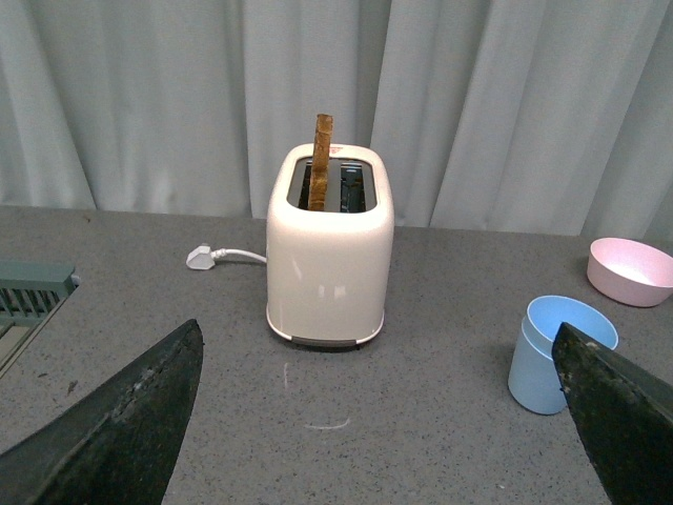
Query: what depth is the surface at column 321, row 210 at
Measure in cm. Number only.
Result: 40.5
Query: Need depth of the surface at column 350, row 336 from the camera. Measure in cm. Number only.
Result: 45.2
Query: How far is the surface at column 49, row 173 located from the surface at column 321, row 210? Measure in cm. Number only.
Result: 53.5
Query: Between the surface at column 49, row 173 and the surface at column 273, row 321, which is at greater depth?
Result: surface at column 49, row 173
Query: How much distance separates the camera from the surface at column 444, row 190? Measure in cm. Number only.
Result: 67.1
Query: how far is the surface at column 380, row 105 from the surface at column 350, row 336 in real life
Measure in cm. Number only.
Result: 34.4
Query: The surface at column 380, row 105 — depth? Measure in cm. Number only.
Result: 60.6
